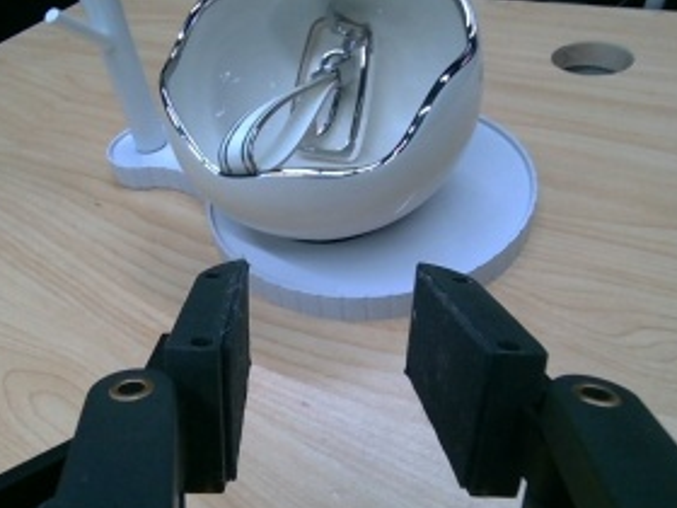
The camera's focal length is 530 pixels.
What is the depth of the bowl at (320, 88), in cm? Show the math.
Actual span ≈ 12.1 cm
Edges: (168, 119), (475, 119)
Apparent span = 475 - 168 = 307 px
Distance from the camera = focal length × actual span / apparent span = 530 × 12.1 / 307 = 20.9 cm
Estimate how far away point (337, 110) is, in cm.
25.9
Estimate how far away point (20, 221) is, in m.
0.33
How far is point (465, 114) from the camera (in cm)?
20.0
